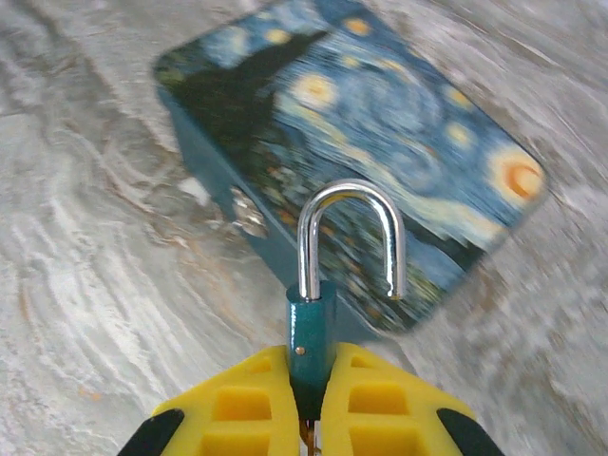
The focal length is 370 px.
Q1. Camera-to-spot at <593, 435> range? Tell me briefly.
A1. Estimated at 214 mm.

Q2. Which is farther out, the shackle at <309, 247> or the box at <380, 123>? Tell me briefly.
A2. The more distant is the box.

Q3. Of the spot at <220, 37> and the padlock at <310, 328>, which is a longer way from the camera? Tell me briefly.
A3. It would be the spot at <220, 37>.

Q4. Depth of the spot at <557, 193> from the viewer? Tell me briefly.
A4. Roughly 279 mm.

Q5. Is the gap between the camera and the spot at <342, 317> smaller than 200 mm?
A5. Yes.

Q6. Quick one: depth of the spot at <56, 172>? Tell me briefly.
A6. Its depth is about 227 mm.

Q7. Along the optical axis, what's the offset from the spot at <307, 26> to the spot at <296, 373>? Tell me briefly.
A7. That's about -126 mm.

